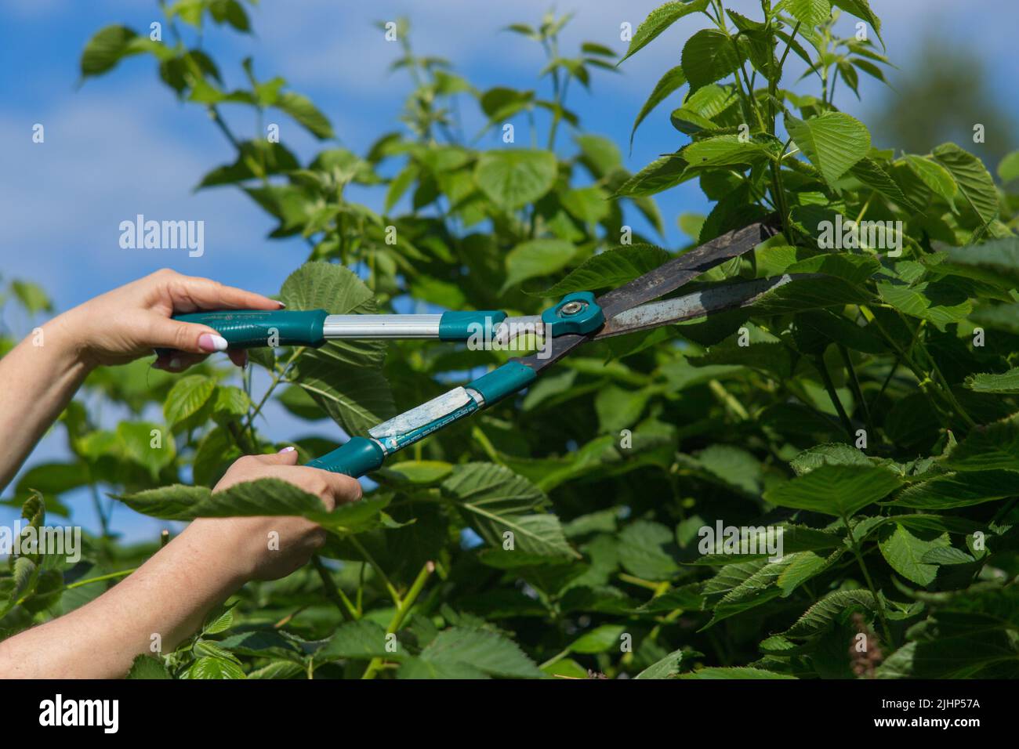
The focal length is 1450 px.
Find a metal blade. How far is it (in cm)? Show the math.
Position in the image: (659, 284)
Endpoints: (523, 363), (770, 219)
Span in the image = √((770 - 523)² + (363 - 219)²) = 286 px
Physical span ≈ 21.8 cm
Depth = focal length · physical span / span in the image = 1450 · 21.8 / 286 = 110.5 cm
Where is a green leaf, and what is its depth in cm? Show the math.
Position in the image: (339, 360)
Endpoints: (315, 262), (364, 431)
Span in the image = √((364 - 315)² + (431 - 262)²) = 176 px
Physical span ≈ 15.2 cm
Depth = focal length · physical span / span in the image = 1450 · 15.2 / 176 = 125.2 cm
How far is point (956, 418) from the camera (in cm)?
110.4
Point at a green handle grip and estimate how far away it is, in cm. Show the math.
Position in the image: (263, 326)
Endpoints: (173, 318), (320, 331)
Span in the image = √((320 - 173)² + (331 - 318)²) = 148 px
Physical span ≈ 11.9 cm
Depth = focal length · physical span / span in the image = 1450 · 11.9 / 148 = 116.6 cm
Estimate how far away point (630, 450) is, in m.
1.390
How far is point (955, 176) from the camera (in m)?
1.154
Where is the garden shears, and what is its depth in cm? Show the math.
Position in the image: (512, 373)
Endpoints: (175, 317), (797, 276)
Span in the image = √((797 - 175)² + (317 - 276)²) = 623 px
Physical span ≈ 48.0 cm
Depth = focal length · physical span / span in the image = 1450 · 48.0 / 623 = 111.7 cm
